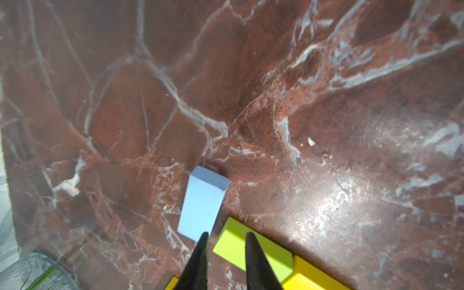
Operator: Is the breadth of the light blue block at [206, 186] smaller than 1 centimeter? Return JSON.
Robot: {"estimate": false}
